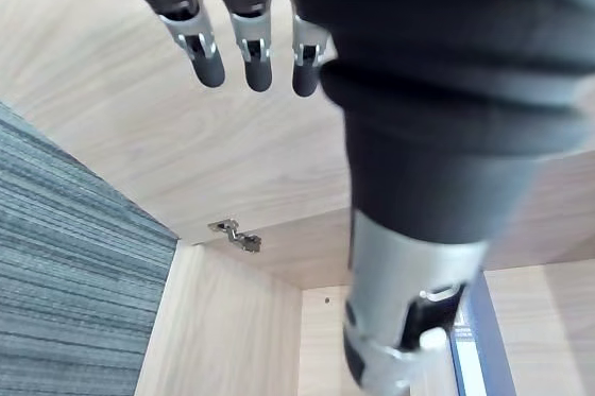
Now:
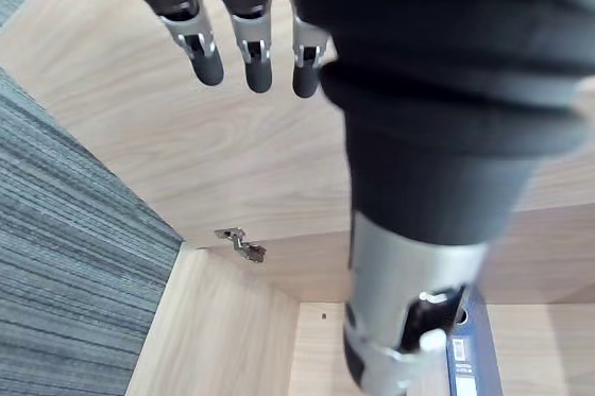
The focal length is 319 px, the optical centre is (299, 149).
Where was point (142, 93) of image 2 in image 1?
[116, 89]
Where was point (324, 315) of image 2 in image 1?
[327, 300]
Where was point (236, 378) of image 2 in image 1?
[245, 368]
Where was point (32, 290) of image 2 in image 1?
[28, 299]
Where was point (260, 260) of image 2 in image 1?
[257, 250]
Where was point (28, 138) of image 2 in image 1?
[8, 148]
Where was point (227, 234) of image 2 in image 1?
[221, 226]
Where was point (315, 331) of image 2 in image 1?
[319, 316]
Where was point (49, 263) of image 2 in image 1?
[42, 272]
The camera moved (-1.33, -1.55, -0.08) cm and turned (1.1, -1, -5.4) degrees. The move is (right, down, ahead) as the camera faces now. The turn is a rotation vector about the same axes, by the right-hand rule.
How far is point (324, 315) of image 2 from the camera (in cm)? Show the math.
Match in image 1: (327, 300)
Lens distortion: small
With the camera's turn undone = (327, 300) rotated by (-1.1, 1, 5.4) degrees = (318, 310)
Disparity in x = 318 - 324 = -6 px, too small to triangulate
Estimated depth ≈ 76.2 cm
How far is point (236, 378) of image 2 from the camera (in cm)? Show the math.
Match in image 1: (245, 368)
Lens distortion: small
With the camera's turn undone = (245, 368) rotated by (-1.1, 1, 5.4) degrees = (229, 370)
Disparity in y = 370 - 378 = -8 px, too small to triangulate
Estimated depth ≈ 59.5 cm
